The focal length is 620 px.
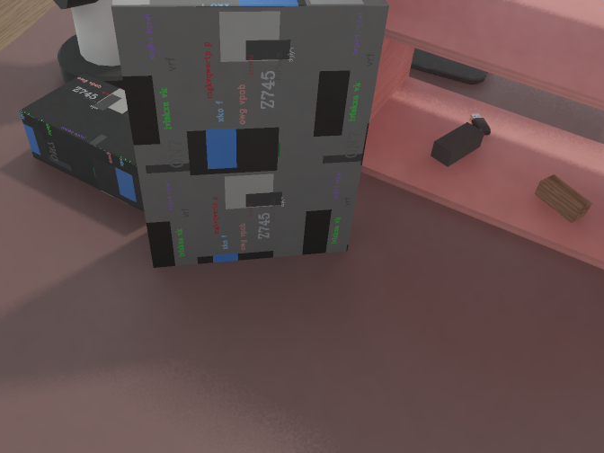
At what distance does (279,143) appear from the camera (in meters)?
0.54

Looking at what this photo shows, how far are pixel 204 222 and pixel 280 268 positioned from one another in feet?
0.31

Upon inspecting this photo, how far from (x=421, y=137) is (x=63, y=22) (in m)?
0.58

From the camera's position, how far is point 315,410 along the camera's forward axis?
20.61 inches

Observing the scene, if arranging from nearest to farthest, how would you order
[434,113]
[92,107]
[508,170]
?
[92,107] → [508,170] → [434,113]

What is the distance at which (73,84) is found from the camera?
2.375 ft

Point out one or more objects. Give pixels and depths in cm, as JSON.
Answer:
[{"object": "block", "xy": [457, 144], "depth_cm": 75.0}, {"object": "plug", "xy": [480, 123], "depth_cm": 80.8}]

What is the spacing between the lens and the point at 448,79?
91.9cm

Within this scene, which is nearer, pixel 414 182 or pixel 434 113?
pixel 414 182

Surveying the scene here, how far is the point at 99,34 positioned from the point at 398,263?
47.5 cm

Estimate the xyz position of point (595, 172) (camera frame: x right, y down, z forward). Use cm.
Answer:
(37.2, -6.9, 76.6)

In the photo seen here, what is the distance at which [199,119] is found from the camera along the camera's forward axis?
0.51 meters

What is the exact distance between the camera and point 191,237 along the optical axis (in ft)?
1.97

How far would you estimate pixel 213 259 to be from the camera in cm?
62.9

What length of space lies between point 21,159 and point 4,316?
0.23 meters

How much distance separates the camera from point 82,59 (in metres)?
0.82

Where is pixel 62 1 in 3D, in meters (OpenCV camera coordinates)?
(-0.284, -0.267, 0.741)

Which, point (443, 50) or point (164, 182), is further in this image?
point (443, 50)
